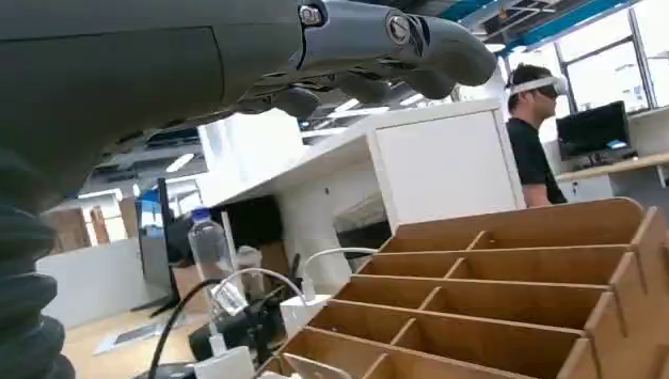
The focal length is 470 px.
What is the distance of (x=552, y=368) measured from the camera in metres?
0.175

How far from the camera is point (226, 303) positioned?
40.0 centimetres

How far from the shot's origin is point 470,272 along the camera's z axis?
0.257m

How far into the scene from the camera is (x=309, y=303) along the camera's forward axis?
38.7 centimetres

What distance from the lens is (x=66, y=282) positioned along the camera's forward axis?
4.538ft

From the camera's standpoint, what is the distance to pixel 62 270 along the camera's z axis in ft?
4.547
